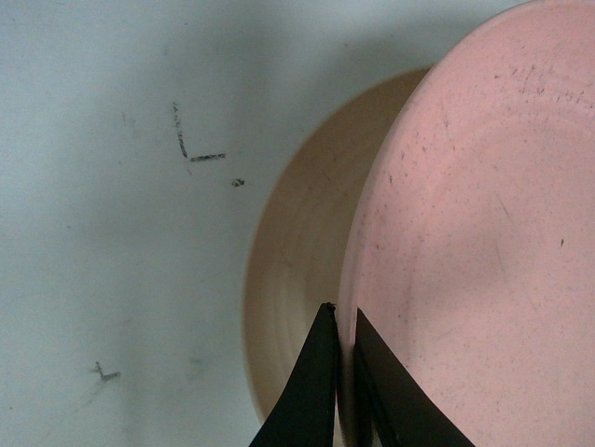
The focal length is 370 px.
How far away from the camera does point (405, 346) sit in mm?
120

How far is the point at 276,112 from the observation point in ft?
0.61

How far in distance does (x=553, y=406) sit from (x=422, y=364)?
65 millimetres

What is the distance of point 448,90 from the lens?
0.12 meters

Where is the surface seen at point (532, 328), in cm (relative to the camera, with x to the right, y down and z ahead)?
(8.9, 4.0, 13.9)

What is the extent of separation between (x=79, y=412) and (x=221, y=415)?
0.06 meters

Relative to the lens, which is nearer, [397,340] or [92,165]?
[397,340]

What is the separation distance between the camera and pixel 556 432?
0.14 metres

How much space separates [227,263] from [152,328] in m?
0.04

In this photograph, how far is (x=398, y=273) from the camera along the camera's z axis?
4.76 inches

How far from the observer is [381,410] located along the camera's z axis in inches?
2.57

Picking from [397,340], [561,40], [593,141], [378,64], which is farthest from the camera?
[378,64]

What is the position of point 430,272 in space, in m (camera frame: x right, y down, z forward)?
(0.045, 0.016, 0.126)

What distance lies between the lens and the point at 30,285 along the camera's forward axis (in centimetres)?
16.4

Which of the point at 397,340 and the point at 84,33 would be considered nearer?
the point at 397,340

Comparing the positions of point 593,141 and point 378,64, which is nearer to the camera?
point 593,141

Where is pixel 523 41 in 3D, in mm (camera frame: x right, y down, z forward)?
(81, -65, 133)

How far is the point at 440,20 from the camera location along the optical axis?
8.01 inches

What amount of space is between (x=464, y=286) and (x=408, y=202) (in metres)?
0.04

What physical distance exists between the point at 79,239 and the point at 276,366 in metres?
0.11

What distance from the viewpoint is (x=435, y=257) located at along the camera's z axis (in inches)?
4.99

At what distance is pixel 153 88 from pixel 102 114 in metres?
0.03

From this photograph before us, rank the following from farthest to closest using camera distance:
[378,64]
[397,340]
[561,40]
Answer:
[378,64]
[561,40]
[397,340]
